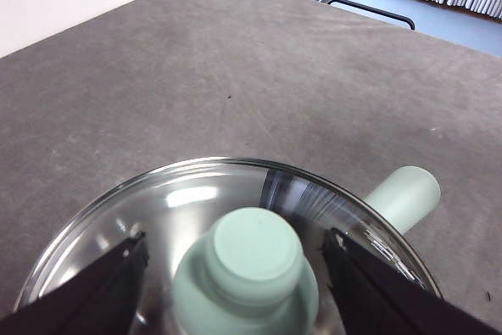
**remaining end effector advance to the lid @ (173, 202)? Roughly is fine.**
0.06 meters from the fingertips.

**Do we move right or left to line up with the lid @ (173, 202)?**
For the lid @ (173, 202), it's left.

